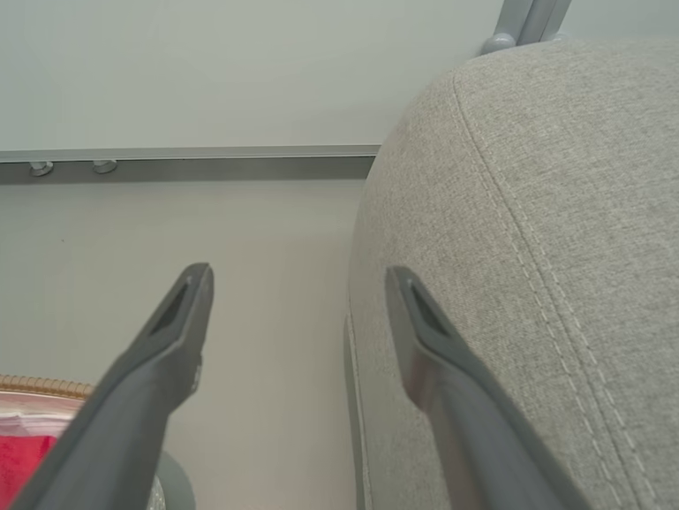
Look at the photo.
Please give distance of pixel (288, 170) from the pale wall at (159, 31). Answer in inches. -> 11.4 in.
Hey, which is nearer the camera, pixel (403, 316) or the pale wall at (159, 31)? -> Pixel (403, 316).
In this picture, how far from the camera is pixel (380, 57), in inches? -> 21.3 in.
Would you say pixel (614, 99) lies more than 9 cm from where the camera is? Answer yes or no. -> Yes.
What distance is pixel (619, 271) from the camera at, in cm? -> 16.6 cm.
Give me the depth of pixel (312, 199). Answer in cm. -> 66.6 cm.
